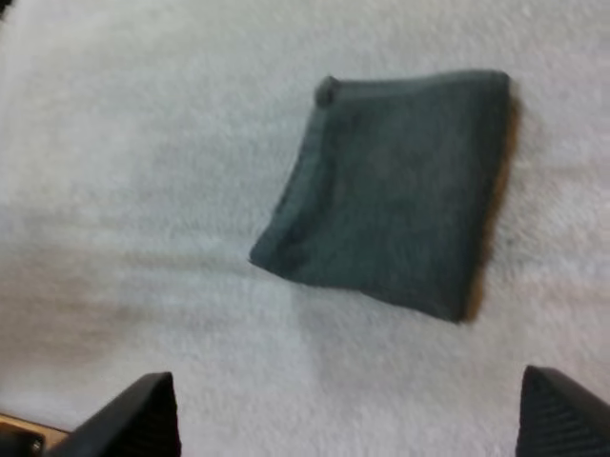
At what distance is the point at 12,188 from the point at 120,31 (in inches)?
8.40

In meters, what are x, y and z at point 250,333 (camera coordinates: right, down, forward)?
(-0.046, 0.072, 0.432)

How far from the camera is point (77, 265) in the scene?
562 mm

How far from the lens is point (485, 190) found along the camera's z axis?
0.352 metres

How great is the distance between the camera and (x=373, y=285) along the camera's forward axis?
37.3cm

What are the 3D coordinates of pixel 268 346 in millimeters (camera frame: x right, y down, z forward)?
(-32, 79, 420)

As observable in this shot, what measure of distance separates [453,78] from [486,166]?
7.2cm

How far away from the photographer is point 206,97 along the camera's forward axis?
525mm

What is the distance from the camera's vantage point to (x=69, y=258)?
1.875ft

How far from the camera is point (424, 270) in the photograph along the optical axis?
35.3 centimetres

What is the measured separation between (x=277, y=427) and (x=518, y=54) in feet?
0.960

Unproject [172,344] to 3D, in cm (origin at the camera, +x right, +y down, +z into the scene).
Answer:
(-11.2, 8.7, 47.1)

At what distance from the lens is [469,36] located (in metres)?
0.393

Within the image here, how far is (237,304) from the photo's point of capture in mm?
445

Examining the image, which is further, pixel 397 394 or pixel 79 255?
pixel 79 255

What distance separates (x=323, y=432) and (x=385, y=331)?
0.078 m

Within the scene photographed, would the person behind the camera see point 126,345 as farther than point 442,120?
Yes

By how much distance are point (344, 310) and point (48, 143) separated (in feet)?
1.400

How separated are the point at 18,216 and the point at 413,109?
0.459 metres

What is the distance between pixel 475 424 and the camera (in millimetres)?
333
